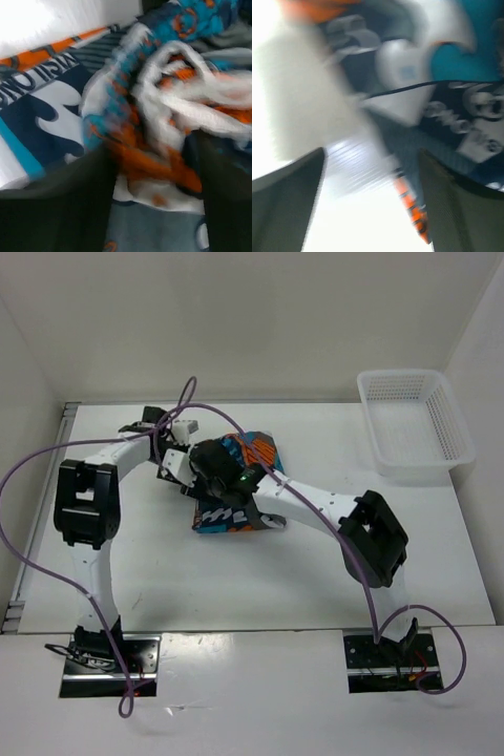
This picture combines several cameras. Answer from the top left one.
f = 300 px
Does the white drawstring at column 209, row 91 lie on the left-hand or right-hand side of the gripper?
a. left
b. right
b. right
